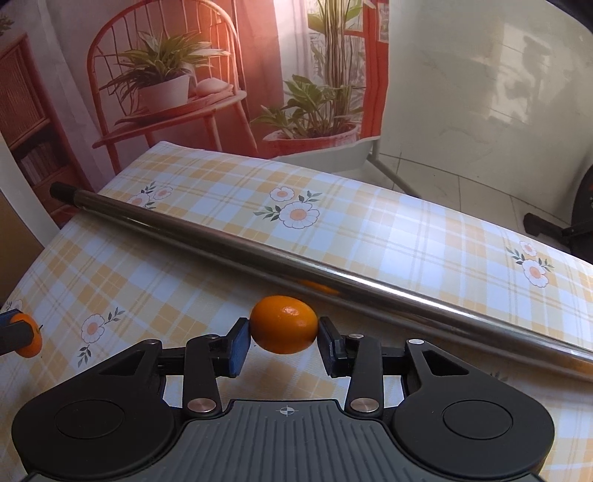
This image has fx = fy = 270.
The z-distance from the camera to the spot at pixel <393, 51> is 78.7 centimeters.
The actual distance between the spot at pixel <229, 349> and the spot at pixel <131, 223> is close to 23.7 centimeters.
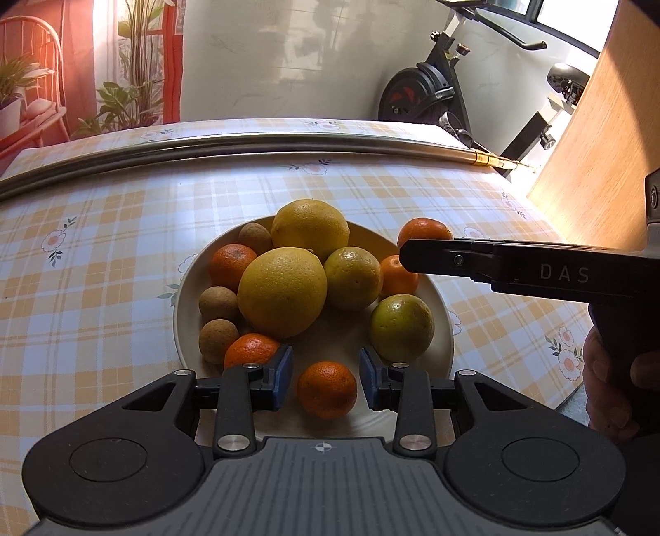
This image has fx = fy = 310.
The z-distance from the camera to the spot at pixel <375, 247> is 27.0 centimeters.
The actual distance between the spot at pixel <463, 249> and the spot at pixel <537, 269> is close to 3.8 centimeters.
